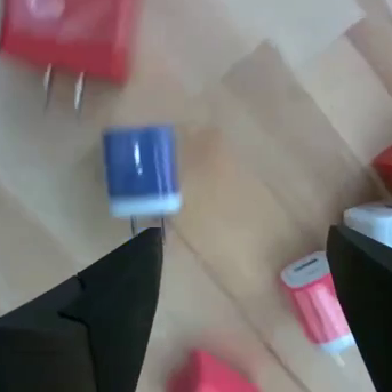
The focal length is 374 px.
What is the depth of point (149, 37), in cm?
16.5
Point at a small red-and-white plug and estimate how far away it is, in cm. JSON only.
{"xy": [319, 301], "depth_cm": 16.1}
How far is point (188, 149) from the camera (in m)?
0.174
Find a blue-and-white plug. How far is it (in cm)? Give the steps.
Location: (141, 168)
Edges: (136, 126), (146, 216)
Size in pixels = sqrt((146 - 136)^2 + (216 - 126)^2) = 91 px
Actual size ≈ 3.5 cm
Depth = focal length * actual size / size in pixels = 374 * 3.5 / 91 = 14.4 cm
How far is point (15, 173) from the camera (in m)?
0.167
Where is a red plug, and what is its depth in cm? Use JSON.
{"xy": [67, 26], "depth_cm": 13.5}
